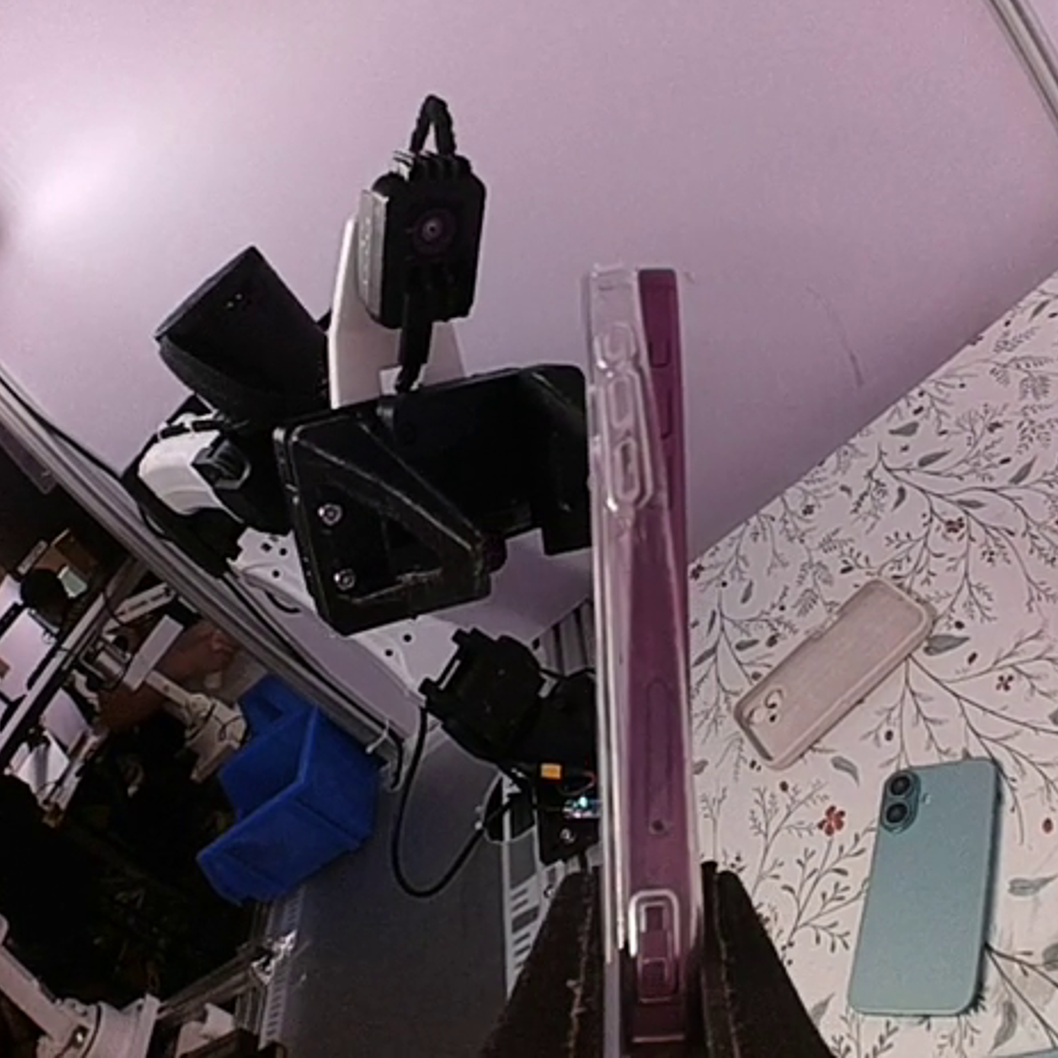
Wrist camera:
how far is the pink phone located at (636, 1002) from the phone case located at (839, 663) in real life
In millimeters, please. 485 mm
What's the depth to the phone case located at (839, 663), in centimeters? 52.5 cm
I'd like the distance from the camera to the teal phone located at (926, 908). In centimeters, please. 35.0 cm
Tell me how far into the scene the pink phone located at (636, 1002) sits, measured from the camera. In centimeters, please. 6.4 cm
